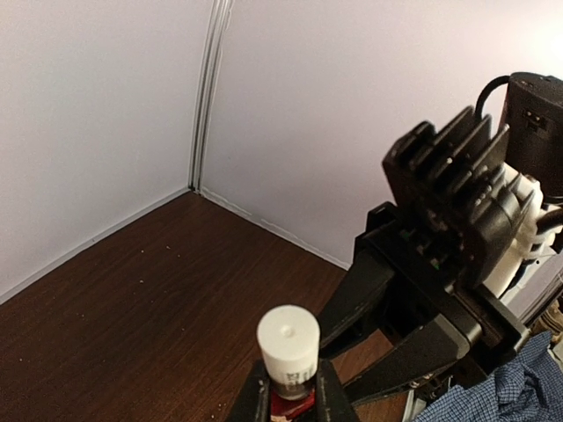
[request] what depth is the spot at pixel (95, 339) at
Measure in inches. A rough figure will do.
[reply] Estimated at 15 inches.
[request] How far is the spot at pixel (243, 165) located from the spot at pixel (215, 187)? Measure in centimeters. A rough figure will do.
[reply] roughly 13 centimeters
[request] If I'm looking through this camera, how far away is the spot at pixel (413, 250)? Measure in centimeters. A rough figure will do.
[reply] That's 13 centimeters.
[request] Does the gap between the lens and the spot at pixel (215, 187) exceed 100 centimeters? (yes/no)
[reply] No.
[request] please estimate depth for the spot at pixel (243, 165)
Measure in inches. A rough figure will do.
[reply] 30 inches, roughly.
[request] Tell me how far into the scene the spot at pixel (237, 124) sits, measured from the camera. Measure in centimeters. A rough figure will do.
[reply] It's roughly 73 centimeters from the lens.
